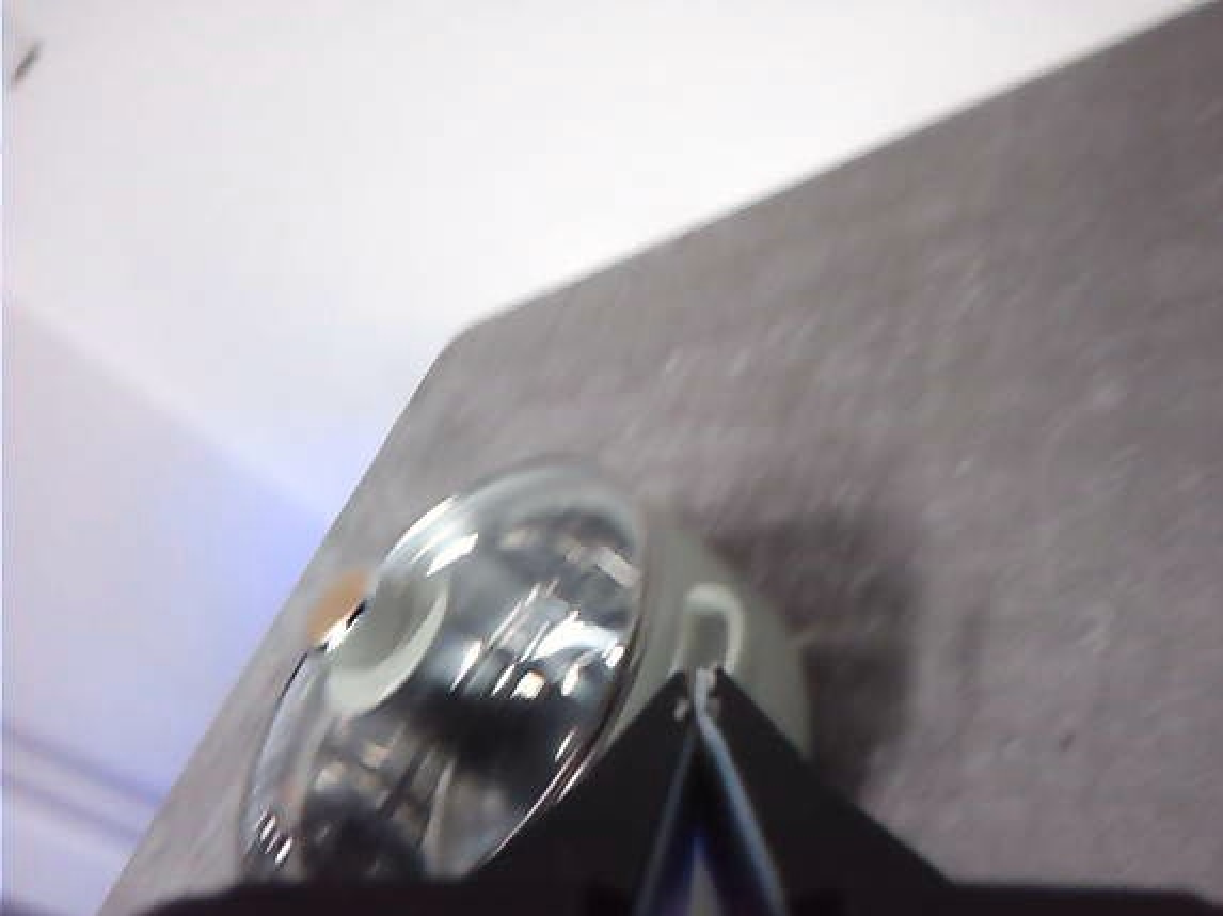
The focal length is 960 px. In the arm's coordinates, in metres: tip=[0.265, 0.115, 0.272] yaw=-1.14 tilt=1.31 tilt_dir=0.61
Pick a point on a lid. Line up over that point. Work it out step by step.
Lid: at (459, 643)
Going straight down, the gripper lands: below the image
Error right in the image: about -0.246 m
Error up in the image: about 0.250 m
Image right, in the arm's axes = (cos(yaw), sin(yaw)) = (cos(-1.14), sin(-1.14)) = (0.418, -0.909)
Image up, in the arm's axes = (-sin(yaw), cos(yaw)) = (0.909, 0.418)
Move = error right * image right + error up * image up = -0.246 * (0.418, -0.909) + 0.250 * (0.909, 0.418) = (0.124, 0.328) m
New position = tip + move = (0.265, 0.115) + (0.124, 0.328) = (0.389, 0.443) m
Length of the move = sqrt(0.124^2 + 0.328^2) = 0.351 m
Lined up before moving (within 0.02 m)? 0.351 >= 0.02, so no
